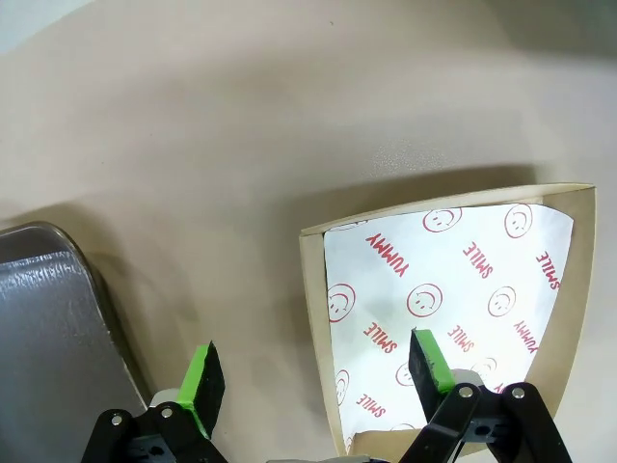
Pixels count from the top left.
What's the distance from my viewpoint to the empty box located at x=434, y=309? 0.159 metres
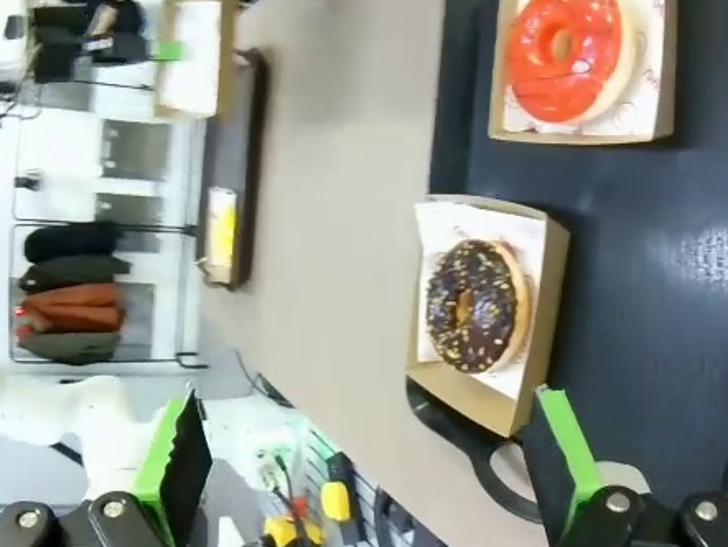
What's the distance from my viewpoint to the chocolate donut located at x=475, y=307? 0.406 metres
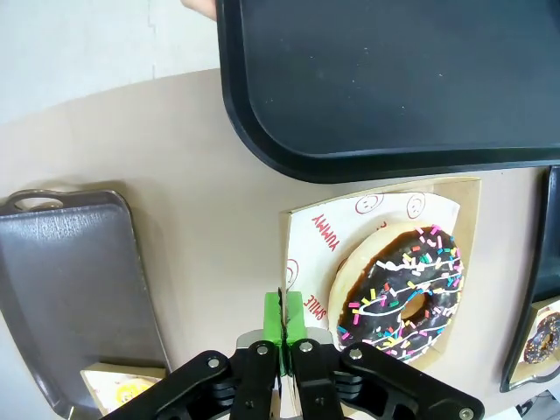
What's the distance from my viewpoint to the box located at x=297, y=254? 0.148 metres
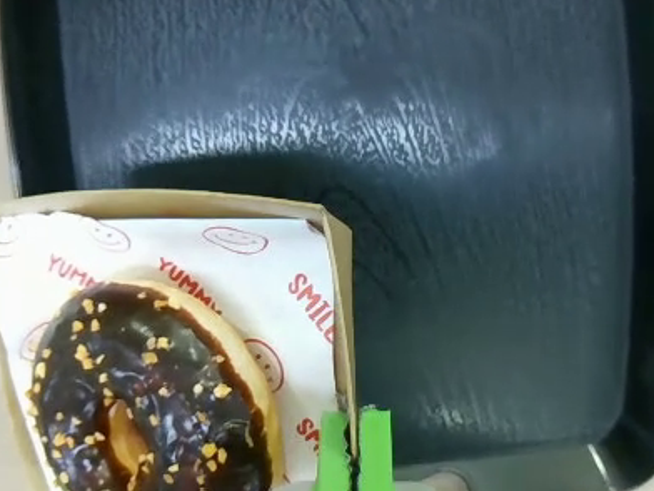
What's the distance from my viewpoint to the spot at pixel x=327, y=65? 0.244 metres
